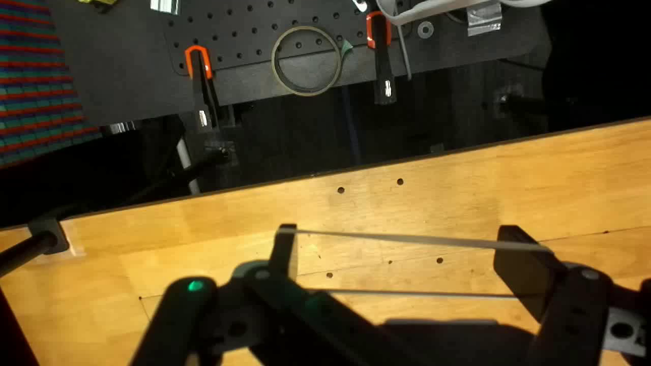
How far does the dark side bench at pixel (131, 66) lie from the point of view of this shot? Around 54.2 centimetres.
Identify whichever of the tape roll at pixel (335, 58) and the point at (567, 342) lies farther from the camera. The tape roll at pixel (335, 58), I'd say.
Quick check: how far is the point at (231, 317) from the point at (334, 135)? Somewhere around 152.3 centimetres.
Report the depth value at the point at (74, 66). Roughly 54.8 centimetres.
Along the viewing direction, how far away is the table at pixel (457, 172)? It's 53.2 centimetres away.
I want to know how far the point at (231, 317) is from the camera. Close to 11.1 centimetres.
